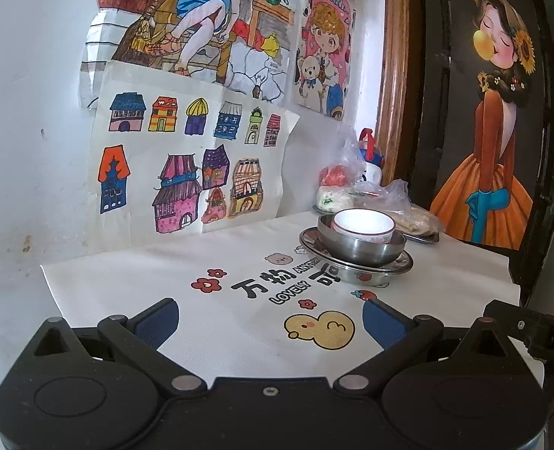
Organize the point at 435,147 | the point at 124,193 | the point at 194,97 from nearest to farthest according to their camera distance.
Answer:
the point at 124,193, the point at 194,97, the point at 435,147

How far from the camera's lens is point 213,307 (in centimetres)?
25.8

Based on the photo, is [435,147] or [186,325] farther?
[435,147]

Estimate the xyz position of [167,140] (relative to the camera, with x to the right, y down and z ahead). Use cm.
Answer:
(-14.5, -11.4, 35.0)

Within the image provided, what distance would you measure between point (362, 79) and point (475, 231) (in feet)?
2.52

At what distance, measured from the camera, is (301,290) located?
1.042 feet

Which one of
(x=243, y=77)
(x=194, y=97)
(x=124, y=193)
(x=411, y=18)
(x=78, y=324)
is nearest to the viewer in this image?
(x=78, y=324)

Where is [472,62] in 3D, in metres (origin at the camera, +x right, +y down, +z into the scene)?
(0.775, -0.646, 0.794)

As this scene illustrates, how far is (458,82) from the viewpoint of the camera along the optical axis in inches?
32.51

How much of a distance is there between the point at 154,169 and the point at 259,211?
0.24 m

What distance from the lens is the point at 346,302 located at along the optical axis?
30.3 centimetres

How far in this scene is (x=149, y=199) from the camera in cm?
35.6

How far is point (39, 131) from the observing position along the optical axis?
21.1 centimetres

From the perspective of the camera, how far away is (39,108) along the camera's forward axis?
0.20 metres

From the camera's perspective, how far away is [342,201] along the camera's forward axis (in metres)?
0.63

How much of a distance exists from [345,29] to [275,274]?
2.204ft

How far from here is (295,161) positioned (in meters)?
0.61

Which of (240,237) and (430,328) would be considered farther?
(240,237)

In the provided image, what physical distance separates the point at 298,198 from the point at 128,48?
482mm

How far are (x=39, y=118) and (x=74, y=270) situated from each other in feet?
0.57

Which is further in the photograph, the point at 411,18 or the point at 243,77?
the point at 411,18

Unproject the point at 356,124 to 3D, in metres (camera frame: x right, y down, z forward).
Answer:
(0.237, -0.300, 0.797)

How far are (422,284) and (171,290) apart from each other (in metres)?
0.33
